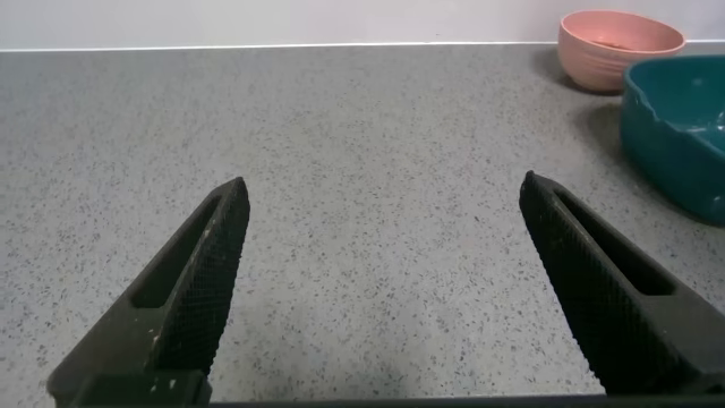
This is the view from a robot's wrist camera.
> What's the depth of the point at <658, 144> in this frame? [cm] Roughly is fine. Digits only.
34
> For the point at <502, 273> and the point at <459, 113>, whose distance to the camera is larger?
point at <459, 113>
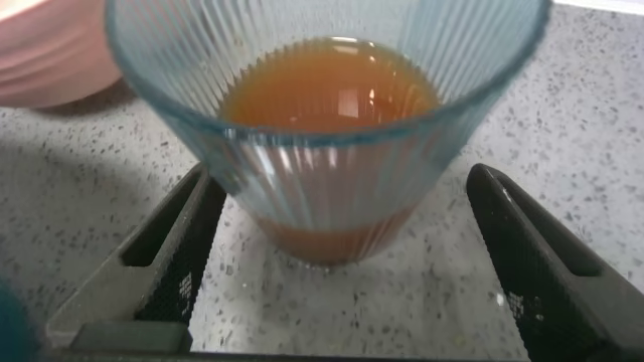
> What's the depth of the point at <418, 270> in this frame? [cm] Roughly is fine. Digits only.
14
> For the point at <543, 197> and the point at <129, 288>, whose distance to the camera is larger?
point at <543, 197>
